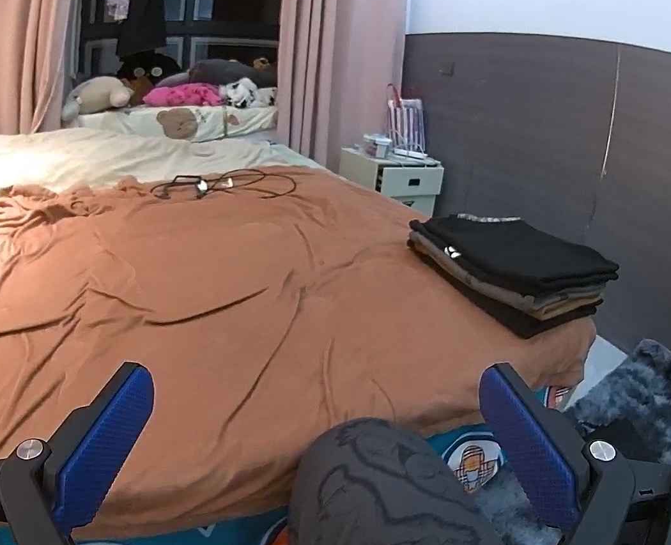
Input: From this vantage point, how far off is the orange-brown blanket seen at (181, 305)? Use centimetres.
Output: 54.8
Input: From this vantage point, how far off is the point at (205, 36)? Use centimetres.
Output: 226.1
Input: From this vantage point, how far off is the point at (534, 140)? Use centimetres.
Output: 145.7
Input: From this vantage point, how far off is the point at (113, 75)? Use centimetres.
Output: 208.6
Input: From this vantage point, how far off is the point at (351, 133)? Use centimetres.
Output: 199.2
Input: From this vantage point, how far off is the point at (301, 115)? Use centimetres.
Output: 185.2
